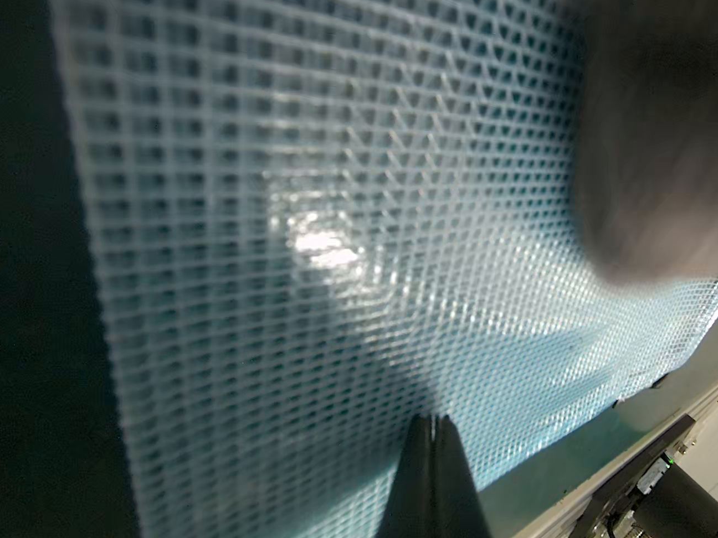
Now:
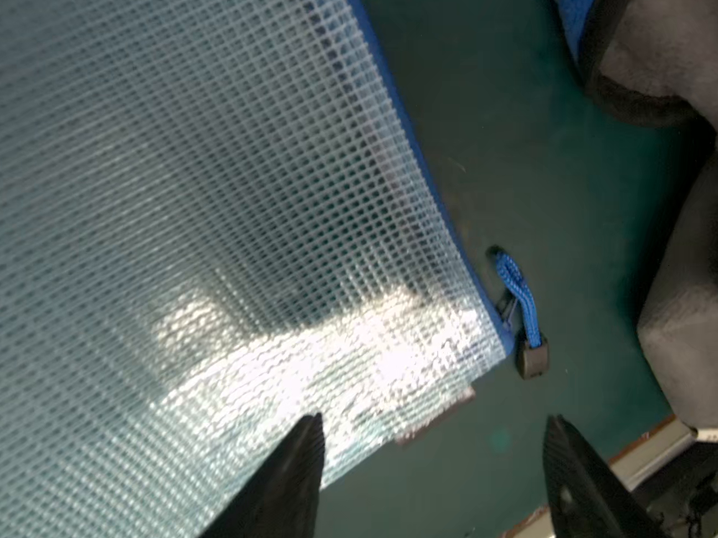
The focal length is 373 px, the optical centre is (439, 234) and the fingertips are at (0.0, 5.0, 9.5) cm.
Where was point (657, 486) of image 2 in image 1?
[604, 492]
